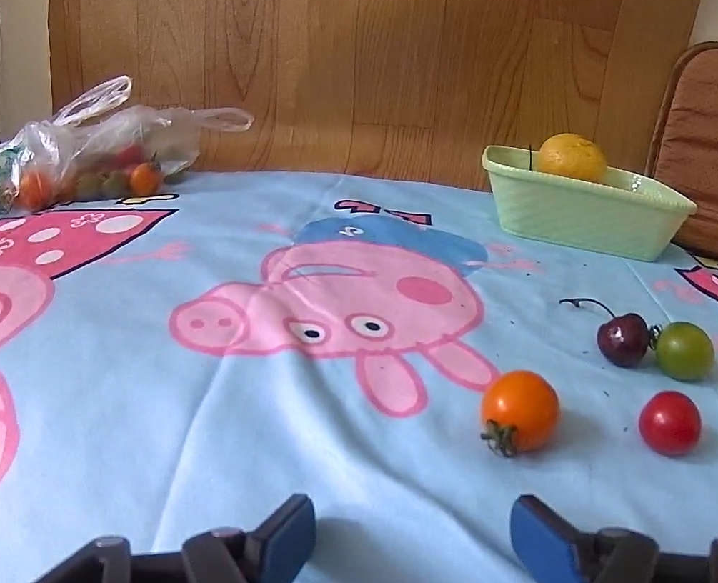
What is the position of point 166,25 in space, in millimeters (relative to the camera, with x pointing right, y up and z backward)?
(-236, 327, -556)

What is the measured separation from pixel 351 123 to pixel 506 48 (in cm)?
19.0

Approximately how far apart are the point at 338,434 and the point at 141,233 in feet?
0.86

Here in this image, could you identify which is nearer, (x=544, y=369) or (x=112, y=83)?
(x=544, y=369)

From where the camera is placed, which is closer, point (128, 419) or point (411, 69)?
point (128, 419)

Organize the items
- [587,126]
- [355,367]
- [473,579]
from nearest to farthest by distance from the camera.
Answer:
[473,579] → [355,367] → [587,126]

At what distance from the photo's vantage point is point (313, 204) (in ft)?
1.46

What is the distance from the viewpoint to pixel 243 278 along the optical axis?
0.30 meters

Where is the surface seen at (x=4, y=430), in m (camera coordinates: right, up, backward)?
(-0.154, -0.051, -0.187)

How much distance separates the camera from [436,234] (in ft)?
1.27

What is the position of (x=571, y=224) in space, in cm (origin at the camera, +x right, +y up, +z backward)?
(15.8, 5.4, -37.9)

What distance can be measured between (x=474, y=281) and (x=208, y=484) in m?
0.20

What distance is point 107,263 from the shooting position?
0.33m

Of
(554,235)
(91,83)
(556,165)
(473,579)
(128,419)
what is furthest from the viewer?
(91,83)

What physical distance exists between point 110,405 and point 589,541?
0.617 ft

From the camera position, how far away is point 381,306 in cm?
28.2

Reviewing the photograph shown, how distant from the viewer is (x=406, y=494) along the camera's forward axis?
16.4cm

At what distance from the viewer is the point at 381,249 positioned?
0.35 m

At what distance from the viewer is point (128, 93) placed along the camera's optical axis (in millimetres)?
491

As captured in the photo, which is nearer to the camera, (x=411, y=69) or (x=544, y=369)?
(x=544, y=369)

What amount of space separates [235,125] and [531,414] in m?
0.50

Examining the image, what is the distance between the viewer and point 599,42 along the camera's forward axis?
493 millimetres

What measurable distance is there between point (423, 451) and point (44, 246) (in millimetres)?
336
